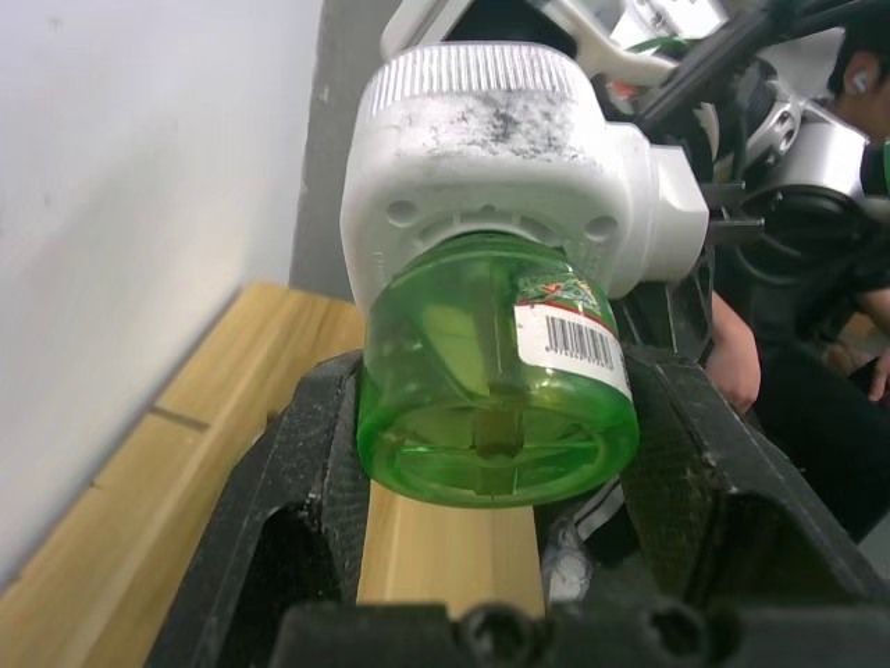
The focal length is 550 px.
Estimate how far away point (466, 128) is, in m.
0.089
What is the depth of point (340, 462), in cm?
7.3
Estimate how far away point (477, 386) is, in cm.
7.1
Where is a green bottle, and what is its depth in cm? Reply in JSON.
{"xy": [495, 404], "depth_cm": 7.0}
